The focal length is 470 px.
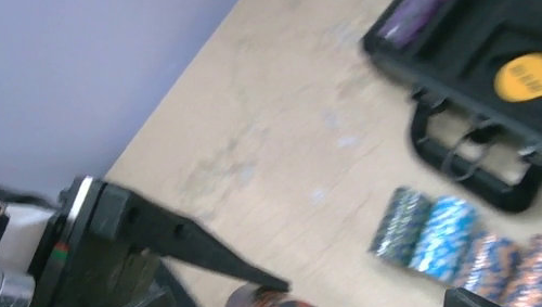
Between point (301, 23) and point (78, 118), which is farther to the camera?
point (78, 118)

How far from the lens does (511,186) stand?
37.8 cm

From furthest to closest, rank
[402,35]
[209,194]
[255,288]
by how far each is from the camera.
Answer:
1. [209,194]
2. [402,35]
3. [255,288]

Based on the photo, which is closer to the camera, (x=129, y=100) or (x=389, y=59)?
(x=389, y=59)

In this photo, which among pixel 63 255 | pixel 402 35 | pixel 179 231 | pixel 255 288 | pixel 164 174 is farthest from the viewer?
pixel 164 174

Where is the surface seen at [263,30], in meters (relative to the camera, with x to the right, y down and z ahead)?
(-0.008, -0.172, 0.677)

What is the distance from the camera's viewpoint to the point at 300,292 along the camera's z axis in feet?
1.560

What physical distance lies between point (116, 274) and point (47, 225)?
0.166 feet

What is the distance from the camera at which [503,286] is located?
34.7 cm

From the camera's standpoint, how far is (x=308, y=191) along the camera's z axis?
0.521 meters

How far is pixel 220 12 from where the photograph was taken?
0.756 metres

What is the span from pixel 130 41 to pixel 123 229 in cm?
55.0

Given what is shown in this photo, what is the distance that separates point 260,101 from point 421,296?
32.6cm

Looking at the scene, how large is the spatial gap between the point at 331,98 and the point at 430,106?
0.501 feet

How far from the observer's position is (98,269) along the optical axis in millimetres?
217

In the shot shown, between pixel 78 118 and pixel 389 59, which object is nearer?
pixel 389 59

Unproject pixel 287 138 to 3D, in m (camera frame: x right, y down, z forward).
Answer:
(0.021, -0.018, 0.569)

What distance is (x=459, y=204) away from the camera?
1.255ft

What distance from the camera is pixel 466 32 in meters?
0.452

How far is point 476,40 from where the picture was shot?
16.55 inches

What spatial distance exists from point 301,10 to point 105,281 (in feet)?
1.672

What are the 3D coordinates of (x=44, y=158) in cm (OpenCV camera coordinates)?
(-32.2, 0.9, 70.7)

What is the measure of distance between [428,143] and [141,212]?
1.011ft
